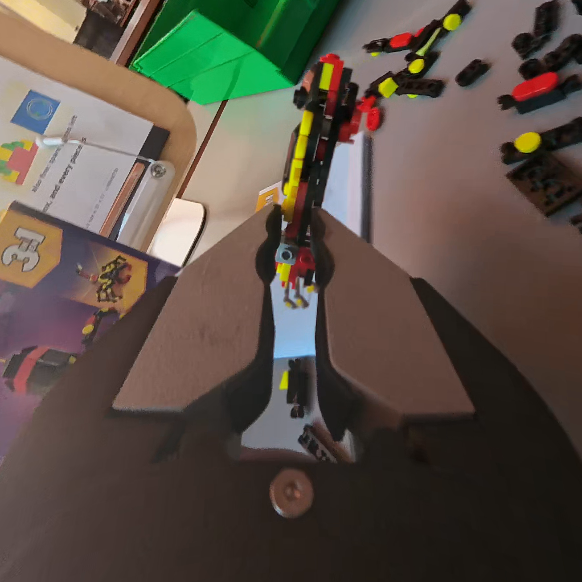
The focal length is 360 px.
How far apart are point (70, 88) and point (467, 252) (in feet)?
1.027

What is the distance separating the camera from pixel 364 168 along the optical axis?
0.201 metres

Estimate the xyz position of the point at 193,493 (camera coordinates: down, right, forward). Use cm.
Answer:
(2.7, -1.3, 5.4)

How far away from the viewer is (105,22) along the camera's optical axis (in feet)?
6.763

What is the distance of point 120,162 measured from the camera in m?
0.275

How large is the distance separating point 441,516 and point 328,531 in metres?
0.015

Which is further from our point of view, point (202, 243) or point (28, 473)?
point (202, 243)

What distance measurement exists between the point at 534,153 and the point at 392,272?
9.2cm

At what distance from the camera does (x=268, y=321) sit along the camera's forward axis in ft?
0.285

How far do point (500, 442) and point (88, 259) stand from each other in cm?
20.8

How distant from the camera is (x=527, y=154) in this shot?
5.33 inches

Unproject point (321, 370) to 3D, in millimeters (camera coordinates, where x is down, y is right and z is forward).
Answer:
(15, 7, 78)

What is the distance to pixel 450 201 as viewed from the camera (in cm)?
15.7

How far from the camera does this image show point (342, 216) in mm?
202

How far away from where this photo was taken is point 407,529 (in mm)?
51

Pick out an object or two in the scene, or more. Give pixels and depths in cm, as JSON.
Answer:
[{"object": "grey table", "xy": [470, 277], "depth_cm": 14.2}, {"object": "purple box", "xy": [7, 324], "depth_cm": 18.7}]
